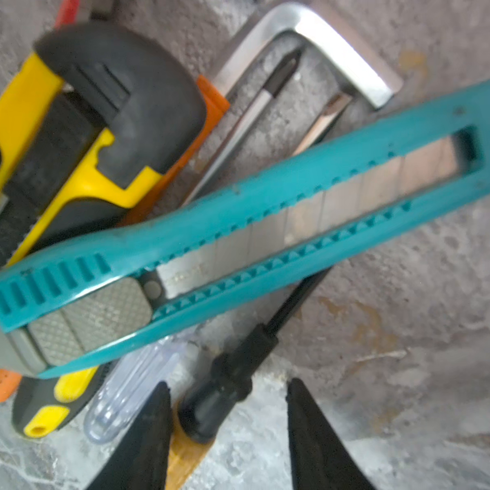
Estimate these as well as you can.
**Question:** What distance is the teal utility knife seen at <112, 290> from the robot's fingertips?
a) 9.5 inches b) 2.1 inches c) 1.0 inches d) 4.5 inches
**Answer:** b) 2.1 inches

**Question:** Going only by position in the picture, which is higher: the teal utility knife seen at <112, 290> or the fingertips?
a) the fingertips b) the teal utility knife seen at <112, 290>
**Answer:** b) the teal utility knife seen at <112, 290>

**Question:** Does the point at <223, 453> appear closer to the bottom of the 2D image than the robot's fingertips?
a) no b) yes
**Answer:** b) yes

